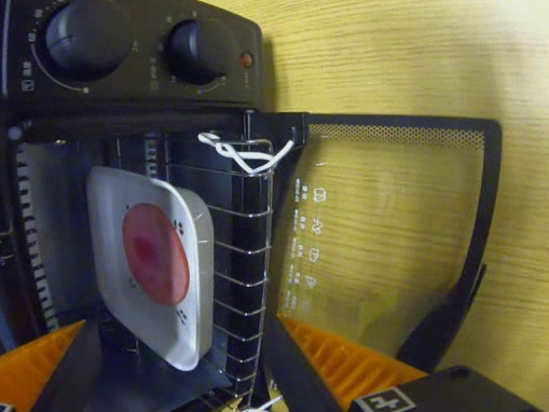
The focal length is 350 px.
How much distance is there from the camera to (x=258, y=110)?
0.212 m

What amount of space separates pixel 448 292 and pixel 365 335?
0.074m

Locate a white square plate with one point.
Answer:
(158, 263)

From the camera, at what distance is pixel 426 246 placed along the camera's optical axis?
205 millimetres

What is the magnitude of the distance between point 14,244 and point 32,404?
0.072 m

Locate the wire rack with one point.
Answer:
(237,253)

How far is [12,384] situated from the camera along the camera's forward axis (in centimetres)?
7.4

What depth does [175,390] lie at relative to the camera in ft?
0.825

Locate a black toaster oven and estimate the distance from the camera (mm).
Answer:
[120,60], 119 mm

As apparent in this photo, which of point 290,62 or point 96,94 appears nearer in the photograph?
point 96,94

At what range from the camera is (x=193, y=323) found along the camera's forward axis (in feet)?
0.698

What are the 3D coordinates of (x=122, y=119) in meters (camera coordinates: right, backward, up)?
(-0.066, -0.141, 0.044)

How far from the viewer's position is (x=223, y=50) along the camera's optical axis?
0.159m

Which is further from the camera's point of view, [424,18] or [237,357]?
[237,357]

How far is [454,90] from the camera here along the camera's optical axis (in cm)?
17.6

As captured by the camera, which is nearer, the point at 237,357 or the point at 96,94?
the point at 96,94

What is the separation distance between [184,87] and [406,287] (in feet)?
0.630

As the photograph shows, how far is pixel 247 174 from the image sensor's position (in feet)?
0.602

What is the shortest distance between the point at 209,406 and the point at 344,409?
0.210 metres

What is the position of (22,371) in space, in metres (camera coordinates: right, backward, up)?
(-0.078, -0.083, -0.067)
